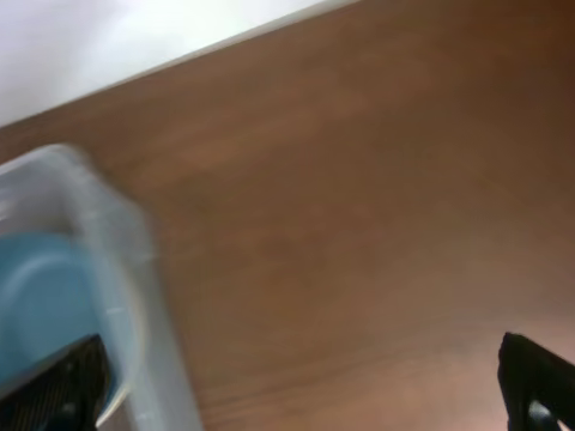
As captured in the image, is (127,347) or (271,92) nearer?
(127,347)

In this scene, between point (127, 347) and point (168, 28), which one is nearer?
point (127, 347)

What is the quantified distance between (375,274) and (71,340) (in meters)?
0.334

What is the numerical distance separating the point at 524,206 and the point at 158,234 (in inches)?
15.71

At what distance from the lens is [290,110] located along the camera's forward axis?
0.455m

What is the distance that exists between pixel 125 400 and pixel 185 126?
1.039ft

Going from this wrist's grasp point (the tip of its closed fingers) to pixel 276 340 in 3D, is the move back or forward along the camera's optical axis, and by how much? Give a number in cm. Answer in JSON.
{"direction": "forward", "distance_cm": 31.4}

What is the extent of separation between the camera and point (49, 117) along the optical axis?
50.2 cm

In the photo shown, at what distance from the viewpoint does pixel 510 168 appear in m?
0.406

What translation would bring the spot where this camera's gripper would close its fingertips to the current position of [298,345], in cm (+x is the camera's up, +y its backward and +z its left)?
(-10.1, -31.0, -1.0)

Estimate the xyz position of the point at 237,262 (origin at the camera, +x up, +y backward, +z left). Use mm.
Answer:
(-52, -431, 55)

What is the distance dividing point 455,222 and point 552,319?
13.0cm

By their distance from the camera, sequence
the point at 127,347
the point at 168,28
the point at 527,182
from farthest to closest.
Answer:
the point at 168,28, the point at 527,182, the point at 127,347

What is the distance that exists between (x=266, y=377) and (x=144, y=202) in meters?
0.242

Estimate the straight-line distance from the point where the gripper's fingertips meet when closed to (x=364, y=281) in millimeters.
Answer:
324

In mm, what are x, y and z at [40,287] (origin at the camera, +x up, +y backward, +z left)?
(-79, -427, 271)

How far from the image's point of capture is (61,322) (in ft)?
1.396

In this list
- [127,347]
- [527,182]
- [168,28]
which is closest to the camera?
[127,347]

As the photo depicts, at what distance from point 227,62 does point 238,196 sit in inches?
6.79

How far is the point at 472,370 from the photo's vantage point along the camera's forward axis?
376 mm

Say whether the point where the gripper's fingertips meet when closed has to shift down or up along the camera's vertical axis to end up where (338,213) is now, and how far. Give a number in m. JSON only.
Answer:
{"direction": "up", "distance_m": 0.036}

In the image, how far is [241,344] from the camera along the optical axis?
0.414 m

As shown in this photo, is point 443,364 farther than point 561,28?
No

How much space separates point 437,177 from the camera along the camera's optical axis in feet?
1.363

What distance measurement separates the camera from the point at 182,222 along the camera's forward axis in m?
0.450

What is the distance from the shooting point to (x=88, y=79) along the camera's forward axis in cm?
47.4

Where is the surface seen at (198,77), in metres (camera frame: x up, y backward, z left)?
(0.171, -0.482, 0.110)
